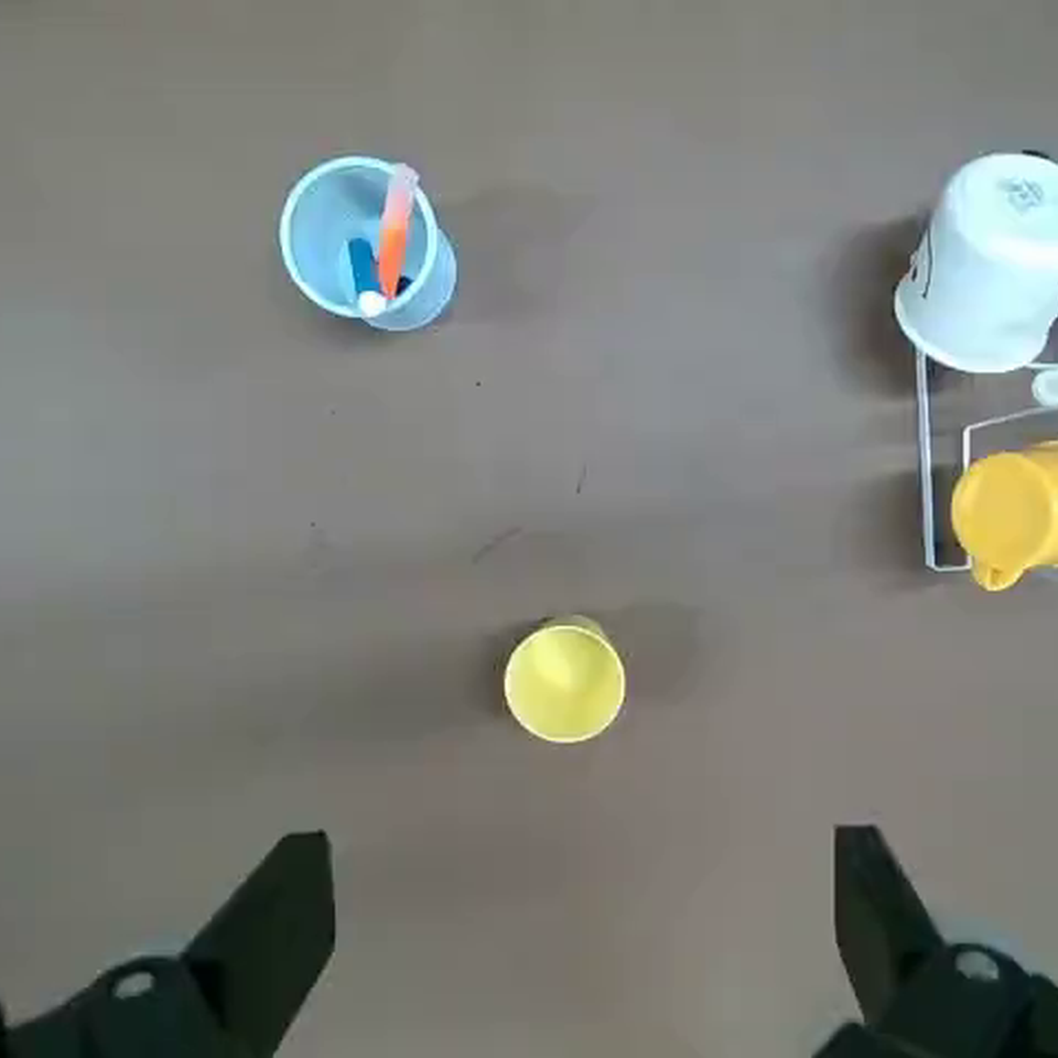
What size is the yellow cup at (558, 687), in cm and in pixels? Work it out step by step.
True size ≈ 7.9 cm
Endpoints: (516, 718), (614, 647)
Size in the image = √((614 - 516)² + (718 - 647)²) = 121 px
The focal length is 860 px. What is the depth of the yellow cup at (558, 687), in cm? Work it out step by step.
Depth = focal length × true size / size in the image = 860 × 7.9 / 121 = 56.1 cm
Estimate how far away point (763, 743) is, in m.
0.635
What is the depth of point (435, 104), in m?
0.575
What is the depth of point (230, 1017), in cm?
10.8
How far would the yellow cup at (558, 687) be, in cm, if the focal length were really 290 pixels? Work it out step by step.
Depth = focal length × true size / size in the image = 290 × 7.9 / 121 = 18.9 cm
